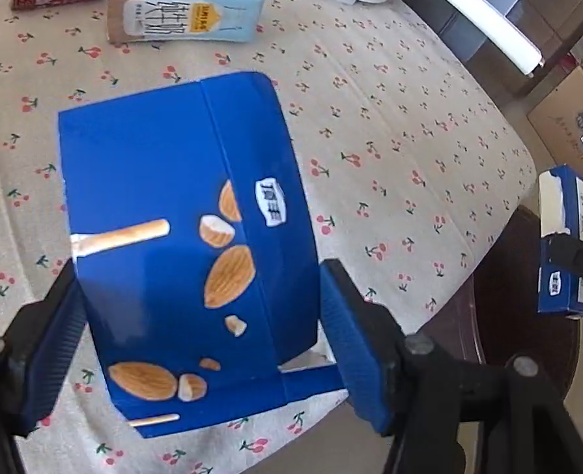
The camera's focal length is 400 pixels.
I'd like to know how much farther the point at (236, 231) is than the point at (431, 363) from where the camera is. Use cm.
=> 2.5 cm
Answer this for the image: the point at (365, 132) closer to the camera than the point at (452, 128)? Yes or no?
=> Yes
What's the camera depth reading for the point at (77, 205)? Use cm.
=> 9.7 cm
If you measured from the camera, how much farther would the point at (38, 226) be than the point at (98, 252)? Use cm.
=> 9.1 cm
